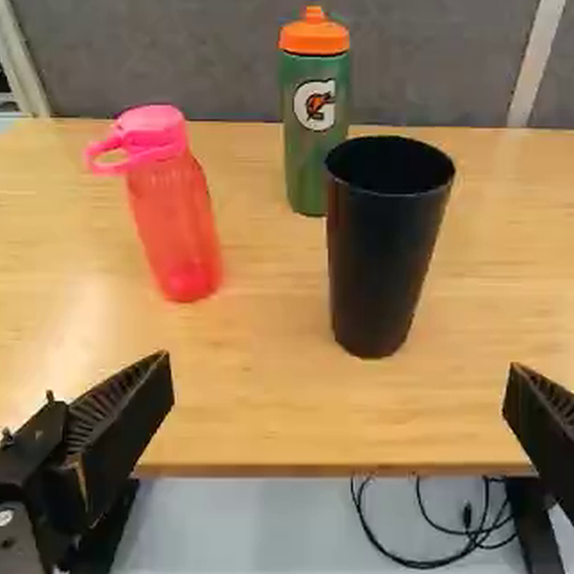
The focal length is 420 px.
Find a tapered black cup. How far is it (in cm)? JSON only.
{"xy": [382, 257], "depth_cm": 29.2}
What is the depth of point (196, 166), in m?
0.362
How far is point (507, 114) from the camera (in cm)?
78.3
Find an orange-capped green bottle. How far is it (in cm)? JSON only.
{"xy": [311, 139], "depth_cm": 46.9}
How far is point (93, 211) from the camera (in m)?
0.535
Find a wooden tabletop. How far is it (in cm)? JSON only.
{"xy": [0, 257], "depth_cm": 46.3}
